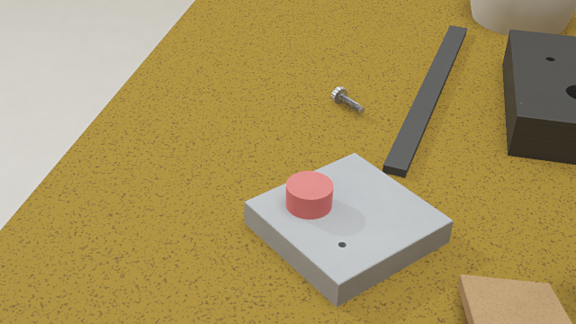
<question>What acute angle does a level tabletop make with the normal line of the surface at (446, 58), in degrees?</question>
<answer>89 degrees</answer>
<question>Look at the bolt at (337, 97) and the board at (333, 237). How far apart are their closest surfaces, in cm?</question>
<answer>6 cm</answer>
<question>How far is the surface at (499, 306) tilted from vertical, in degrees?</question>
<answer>70 degrees</answer>
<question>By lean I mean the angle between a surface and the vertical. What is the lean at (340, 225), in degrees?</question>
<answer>90 degrees</answer>
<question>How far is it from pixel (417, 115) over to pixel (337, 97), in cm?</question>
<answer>6 cm</answer>
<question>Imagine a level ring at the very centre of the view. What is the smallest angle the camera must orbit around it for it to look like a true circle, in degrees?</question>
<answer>55 degrees</answer>
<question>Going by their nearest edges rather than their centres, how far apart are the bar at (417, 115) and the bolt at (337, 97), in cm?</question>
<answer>3 cm</answer>
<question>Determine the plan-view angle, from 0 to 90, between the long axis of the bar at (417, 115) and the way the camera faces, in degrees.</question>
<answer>20 degrees</answer>
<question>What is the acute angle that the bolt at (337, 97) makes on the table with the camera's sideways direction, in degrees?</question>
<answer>56 degrees</answer>
